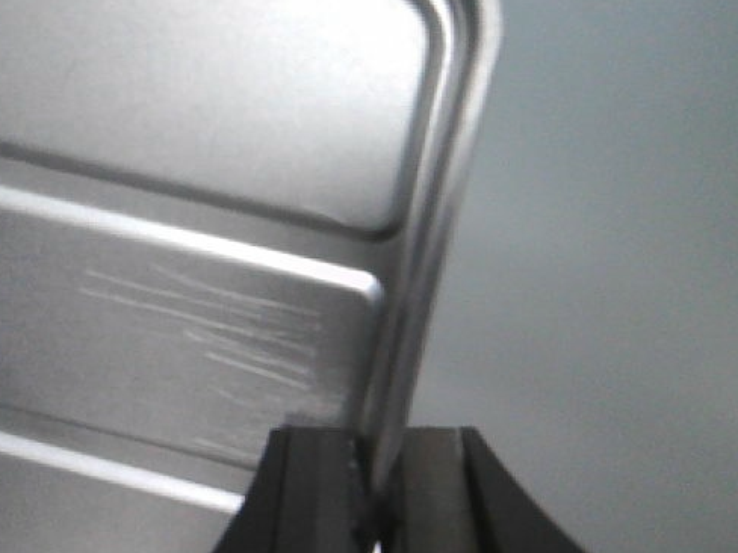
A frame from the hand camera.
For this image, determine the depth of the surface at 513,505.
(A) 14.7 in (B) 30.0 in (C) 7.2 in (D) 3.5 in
D
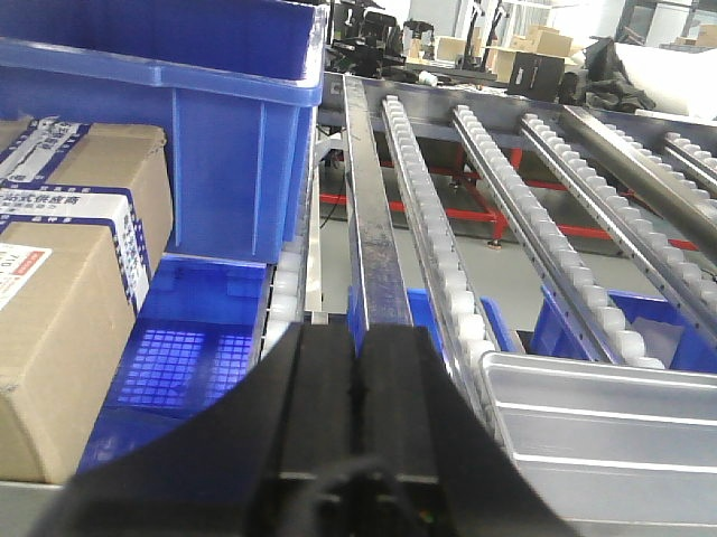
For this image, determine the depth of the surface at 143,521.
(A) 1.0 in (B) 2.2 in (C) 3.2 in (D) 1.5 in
B
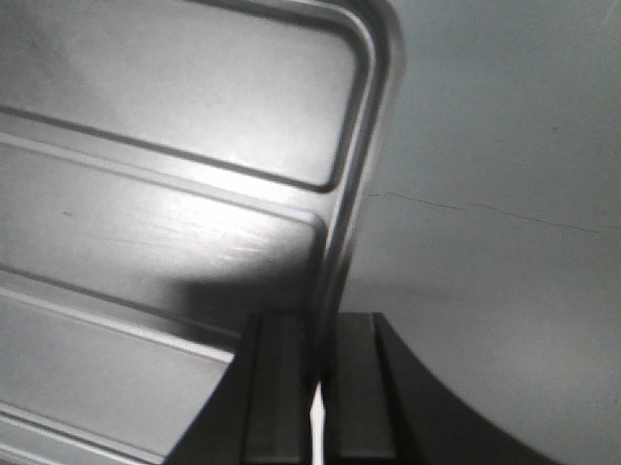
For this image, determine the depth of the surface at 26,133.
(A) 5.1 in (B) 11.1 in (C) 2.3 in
A
